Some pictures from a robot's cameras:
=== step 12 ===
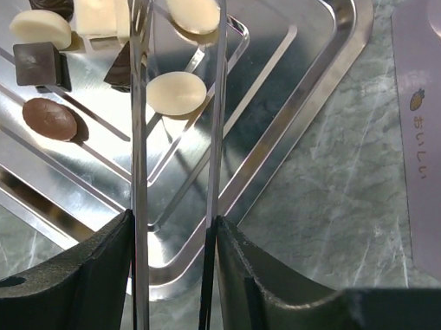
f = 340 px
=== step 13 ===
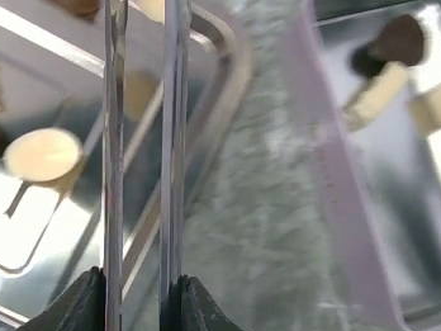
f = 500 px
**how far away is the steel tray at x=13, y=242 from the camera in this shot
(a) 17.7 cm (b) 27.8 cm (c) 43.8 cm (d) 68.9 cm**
b

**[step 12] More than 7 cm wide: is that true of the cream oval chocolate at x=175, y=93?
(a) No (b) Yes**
a

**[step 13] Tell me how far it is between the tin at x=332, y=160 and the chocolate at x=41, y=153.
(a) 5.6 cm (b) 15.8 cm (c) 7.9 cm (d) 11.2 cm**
b

